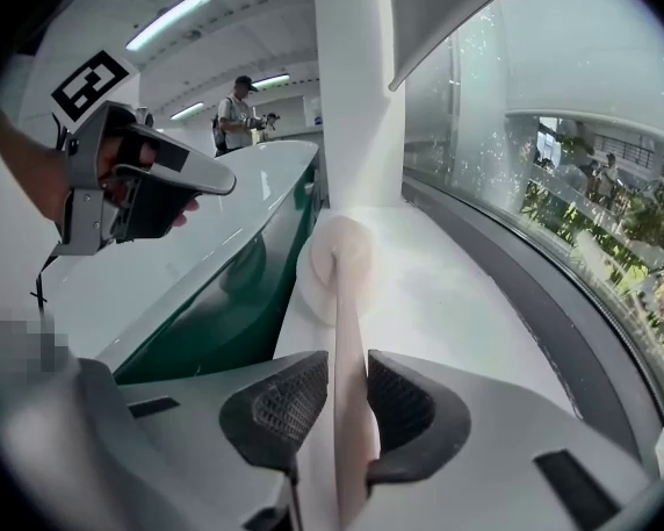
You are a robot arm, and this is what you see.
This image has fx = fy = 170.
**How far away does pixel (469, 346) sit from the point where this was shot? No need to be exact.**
14 centimeters or so.

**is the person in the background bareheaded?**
No, they're wearing a dark cap.

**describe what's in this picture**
A gripper holds a pale pink tool with a round head against a white ledge beside a curved window, with another hand-held device at left and a person in a cap in the background.

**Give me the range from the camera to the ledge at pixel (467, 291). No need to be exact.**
Roughly 19 centimeters from the viewpoint.

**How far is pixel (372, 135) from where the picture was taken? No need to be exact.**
Maybe 37 centimeters.

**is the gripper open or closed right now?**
The jaws are nearly closed, with a pale pink handle between them.

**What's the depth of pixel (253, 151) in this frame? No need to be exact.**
Somewhere near 89 centimeters.

